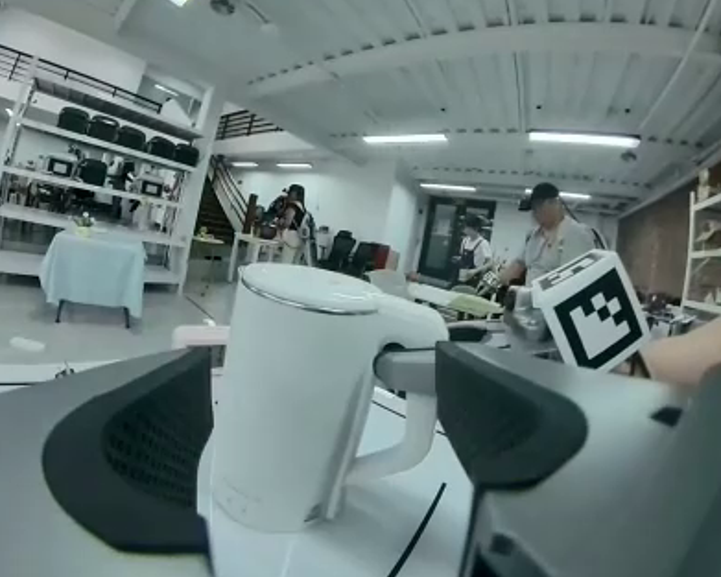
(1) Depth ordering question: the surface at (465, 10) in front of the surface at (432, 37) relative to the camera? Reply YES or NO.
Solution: YES
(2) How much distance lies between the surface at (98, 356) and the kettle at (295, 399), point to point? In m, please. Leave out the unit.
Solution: 1.95
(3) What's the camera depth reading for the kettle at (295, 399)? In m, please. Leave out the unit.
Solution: 0.21
